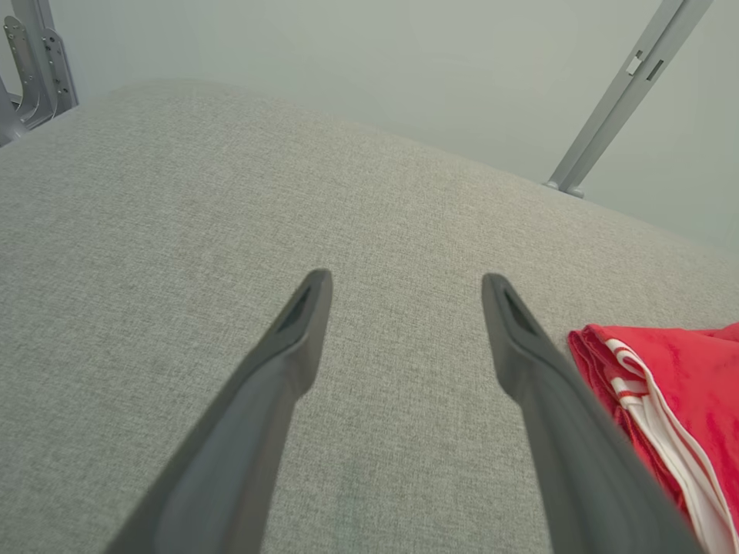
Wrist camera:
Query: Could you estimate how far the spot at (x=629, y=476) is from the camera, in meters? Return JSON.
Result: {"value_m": 0.06}
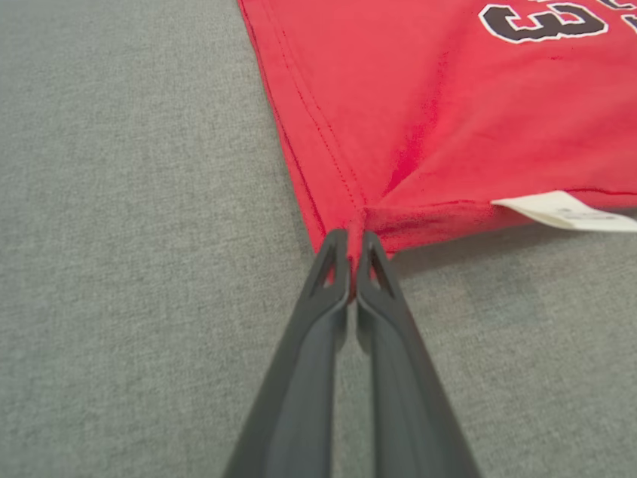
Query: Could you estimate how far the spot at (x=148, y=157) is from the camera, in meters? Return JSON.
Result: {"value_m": 0.17}
